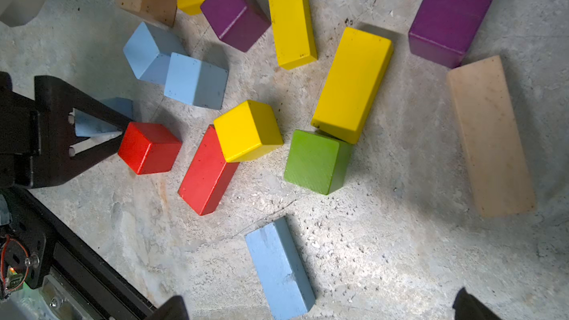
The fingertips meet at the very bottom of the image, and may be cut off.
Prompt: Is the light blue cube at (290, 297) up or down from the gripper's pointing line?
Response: down

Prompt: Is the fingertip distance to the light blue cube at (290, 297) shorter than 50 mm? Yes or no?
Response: no

